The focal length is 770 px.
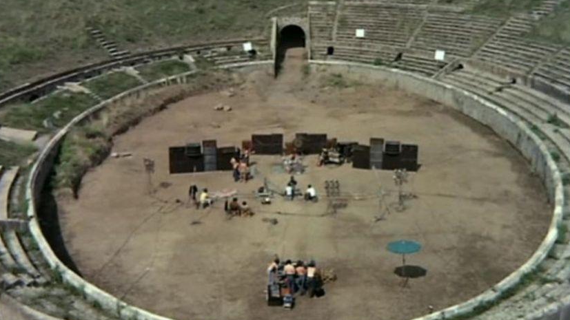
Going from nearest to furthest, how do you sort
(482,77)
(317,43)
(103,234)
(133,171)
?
1. (103,234)
2. (133,171)
3. (482,77)
4. (317,43)

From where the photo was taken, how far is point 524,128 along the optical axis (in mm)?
34512

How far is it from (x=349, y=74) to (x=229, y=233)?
869 inches

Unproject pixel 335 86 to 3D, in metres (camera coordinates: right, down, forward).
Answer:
(3.01, -4.41, 45.96)

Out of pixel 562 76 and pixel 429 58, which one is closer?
pixel 562 76

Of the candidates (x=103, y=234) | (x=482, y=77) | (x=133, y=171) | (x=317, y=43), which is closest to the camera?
(x=103, y=234)

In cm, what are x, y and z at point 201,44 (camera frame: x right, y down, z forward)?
(-551, -766, 5082)

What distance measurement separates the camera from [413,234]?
27.3 m

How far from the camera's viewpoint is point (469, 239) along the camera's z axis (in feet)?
87.6

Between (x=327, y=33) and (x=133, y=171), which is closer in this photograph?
(x=133, y=171)

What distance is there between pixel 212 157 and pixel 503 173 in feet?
40.9

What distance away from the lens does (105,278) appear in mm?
24698

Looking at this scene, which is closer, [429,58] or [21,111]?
[21,111]

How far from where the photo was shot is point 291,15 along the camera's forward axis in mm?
53437

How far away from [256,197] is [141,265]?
675 cm

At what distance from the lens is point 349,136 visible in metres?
37.5

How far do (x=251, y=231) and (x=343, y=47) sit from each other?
24767 mm

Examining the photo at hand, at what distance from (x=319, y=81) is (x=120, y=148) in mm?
14858

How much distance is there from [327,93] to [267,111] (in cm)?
456

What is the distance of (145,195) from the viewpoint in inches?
1229

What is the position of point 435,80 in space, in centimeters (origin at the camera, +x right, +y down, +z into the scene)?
(861, -452, 4380)

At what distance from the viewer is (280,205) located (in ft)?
98.8

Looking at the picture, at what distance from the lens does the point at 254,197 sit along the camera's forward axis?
30.8 meters
